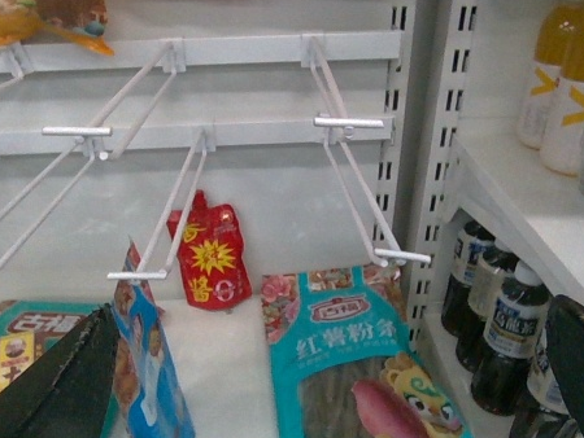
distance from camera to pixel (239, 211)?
around 0.692 meters
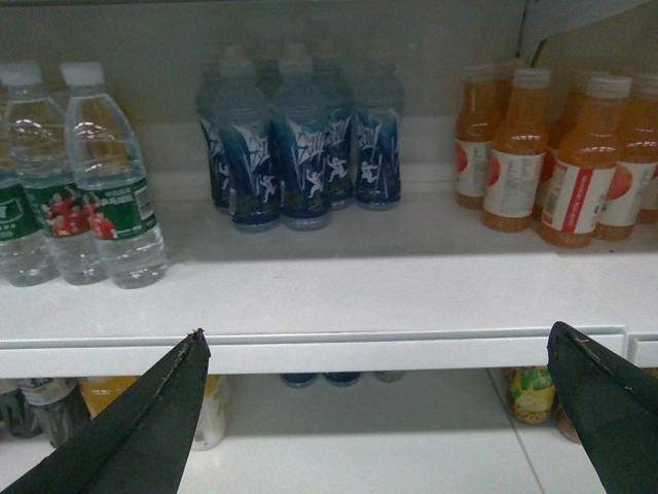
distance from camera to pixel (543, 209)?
around 0.517 meters
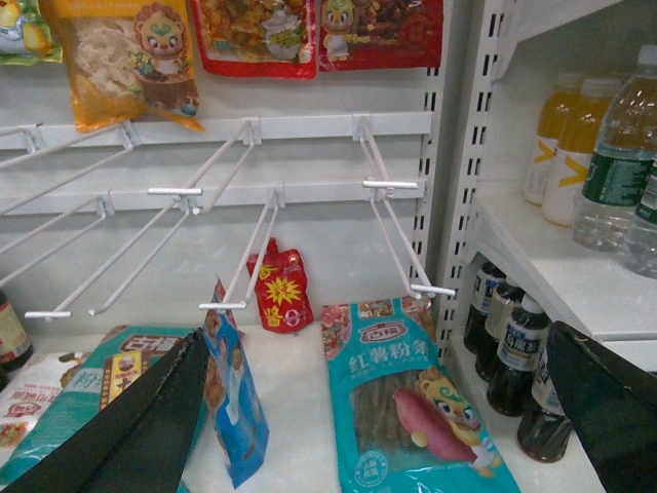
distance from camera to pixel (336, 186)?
around 0.609 meters
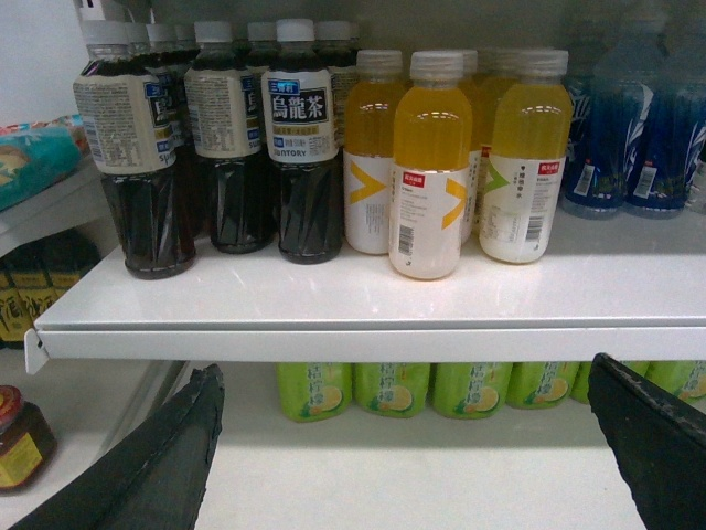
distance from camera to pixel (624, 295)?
around 0.387 meters
